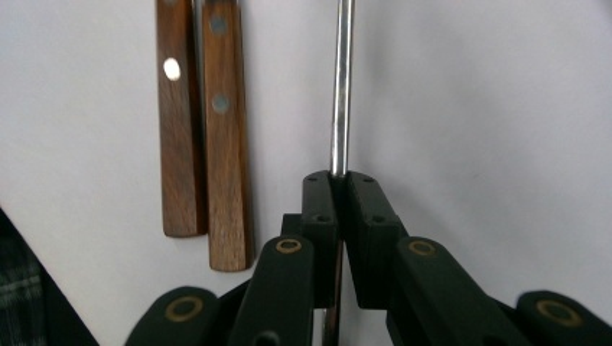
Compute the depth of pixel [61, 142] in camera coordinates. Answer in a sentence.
The z-distance from the camera to pixel [61, 142] is 12.3 cm.
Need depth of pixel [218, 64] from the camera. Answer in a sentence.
The depth of pixel [218, 64] is 10.8 cm.
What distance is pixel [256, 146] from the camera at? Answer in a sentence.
The camera sees pixel [256, 146] at a depth of 11.9 cm.
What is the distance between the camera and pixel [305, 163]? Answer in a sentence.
The range from the camera to pixel [305, 163] is 11.8 cm.
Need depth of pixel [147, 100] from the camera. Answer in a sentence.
The estimated depth of pixel [147, 100] from the camera is 12.0 cm.
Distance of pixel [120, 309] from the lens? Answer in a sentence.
From the viewpoint of this photo, pixel [120, 309] is 12.5 cm away.
